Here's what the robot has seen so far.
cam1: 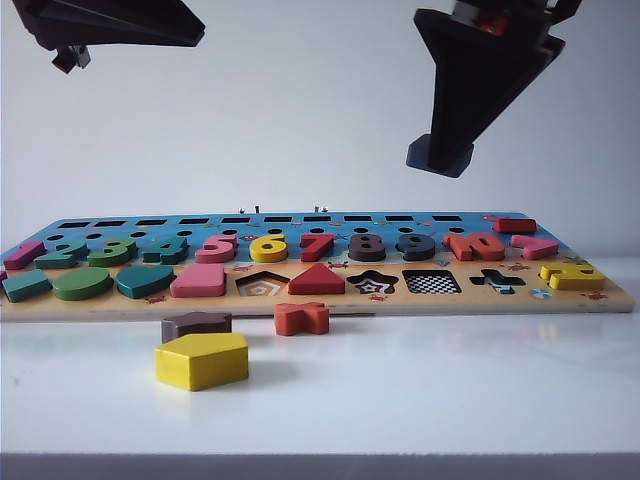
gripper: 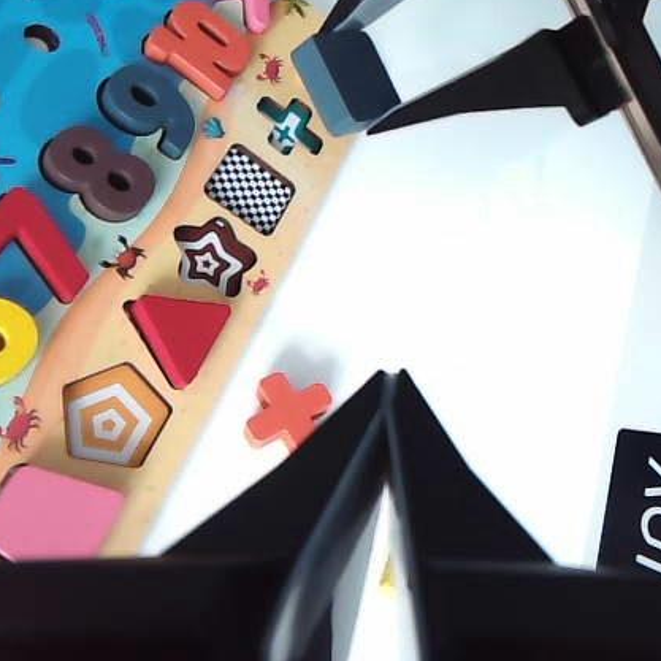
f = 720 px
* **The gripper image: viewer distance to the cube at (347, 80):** 21 cm
